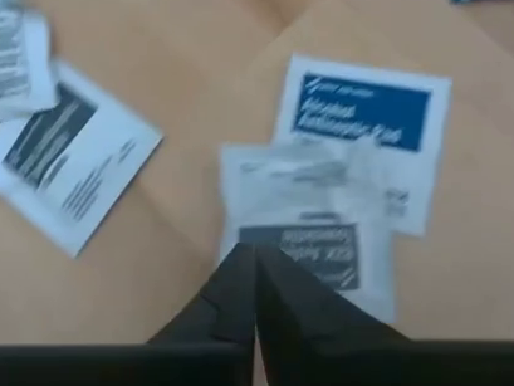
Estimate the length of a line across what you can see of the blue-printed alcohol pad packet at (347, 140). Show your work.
True size ≈ 5.1 cm
Endpoints: (275, 127), (438, 158)
Size in pixels = √((438 − 275)² + (158 − 127)²) = 166 px
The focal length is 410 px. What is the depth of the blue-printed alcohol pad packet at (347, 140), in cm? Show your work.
Depth = focal length × true size ÷ size in pixels = 410 × 5.1 ÷ 166 = 12.6 cm
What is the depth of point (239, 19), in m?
0.140
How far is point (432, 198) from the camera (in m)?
0.122
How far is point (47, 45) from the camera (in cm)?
15.0
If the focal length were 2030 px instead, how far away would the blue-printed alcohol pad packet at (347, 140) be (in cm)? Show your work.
Depth = focal length × true size ÷ size in pixels = 2030 × 5.1 ÷ 166 = 62.4 cm
